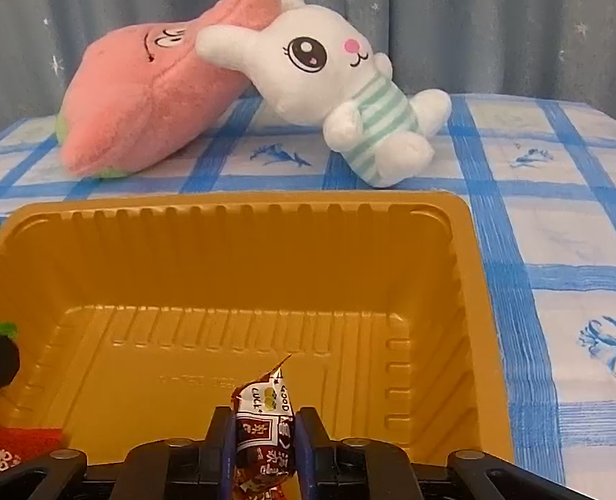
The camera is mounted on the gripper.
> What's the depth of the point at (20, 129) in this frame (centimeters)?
around 60.8 centimeters
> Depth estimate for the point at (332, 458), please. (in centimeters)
around 9.6 centimeters
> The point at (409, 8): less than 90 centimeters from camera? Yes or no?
yes
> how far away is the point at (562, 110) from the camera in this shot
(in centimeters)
around 52.4 centimeters
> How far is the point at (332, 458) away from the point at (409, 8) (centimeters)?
around 56.9 centimeters
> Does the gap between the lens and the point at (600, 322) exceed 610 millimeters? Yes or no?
no
